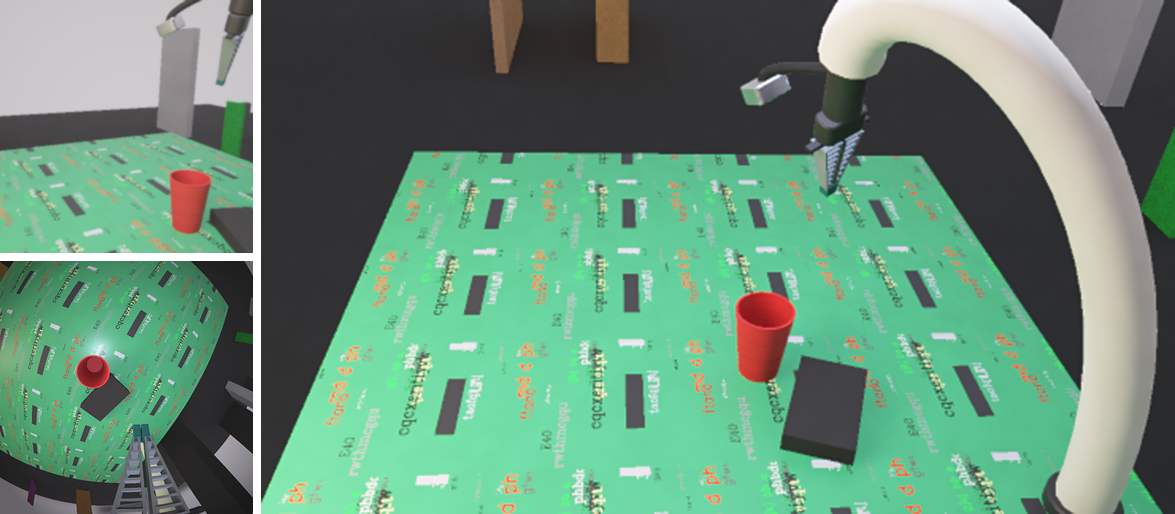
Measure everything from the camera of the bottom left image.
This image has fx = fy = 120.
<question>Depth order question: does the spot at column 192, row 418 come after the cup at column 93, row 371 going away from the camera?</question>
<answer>yes</answer>
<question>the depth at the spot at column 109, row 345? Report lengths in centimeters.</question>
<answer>~35.4 cm</answer>
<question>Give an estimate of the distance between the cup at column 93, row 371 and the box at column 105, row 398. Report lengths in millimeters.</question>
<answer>~97 mm</answer>
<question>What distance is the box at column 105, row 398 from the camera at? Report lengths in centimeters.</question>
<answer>~38.7 cm</answer>
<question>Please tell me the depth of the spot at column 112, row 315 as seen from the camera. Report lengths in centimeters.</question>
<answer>~31.9 cm</answer>
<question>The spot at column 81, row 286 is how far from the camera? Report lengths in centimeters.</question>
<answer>~25.7 cm</answer>
